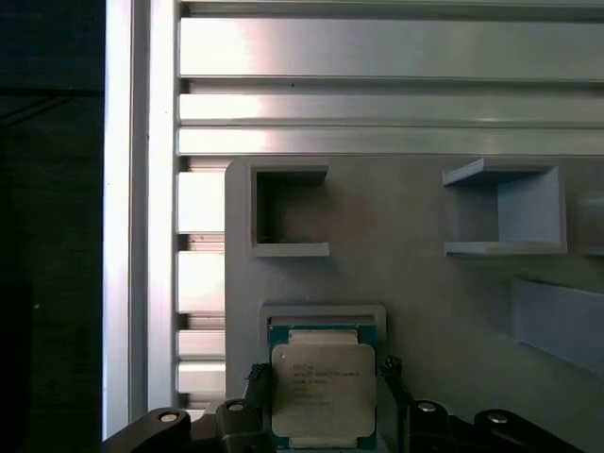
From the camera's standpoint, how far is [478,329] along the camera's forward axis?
0.602 ft

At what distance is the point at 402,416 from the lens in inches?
4.25

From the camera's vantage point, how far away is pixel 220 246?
19.0 centimetres

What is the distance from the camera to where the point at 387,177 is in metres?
0.185

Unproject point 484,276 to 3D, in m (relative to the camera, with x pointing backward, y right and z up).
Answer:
(-0.184, 0.091, -0.022)

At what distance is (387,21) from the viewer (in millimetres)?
192

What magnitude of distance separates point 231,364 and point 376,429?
0.072 m

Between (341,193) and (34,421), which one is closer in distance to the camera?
(341,193)

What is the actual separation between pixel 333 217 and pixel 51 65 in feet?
3.916

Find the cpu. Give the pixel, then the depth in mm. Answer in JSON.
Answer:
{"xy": [322, 394], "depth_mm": 151}

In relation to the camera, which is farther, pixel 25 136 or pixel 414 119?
pixel 25 136

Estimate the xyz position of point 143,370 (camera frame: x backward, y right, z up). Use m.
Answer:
(-0.189, -0.080, -0.071)

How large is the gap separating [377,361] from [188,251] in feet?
0.345

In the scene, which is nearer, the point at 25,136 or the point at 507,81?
the point at 507,81

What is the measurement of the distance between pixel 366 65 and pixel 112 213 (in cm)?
15.0

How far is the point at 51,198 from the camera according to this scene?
3.346ft

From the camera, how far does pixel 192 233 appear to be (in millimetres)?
190

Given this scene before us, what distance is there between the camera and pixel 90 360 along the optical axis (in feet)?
3.296
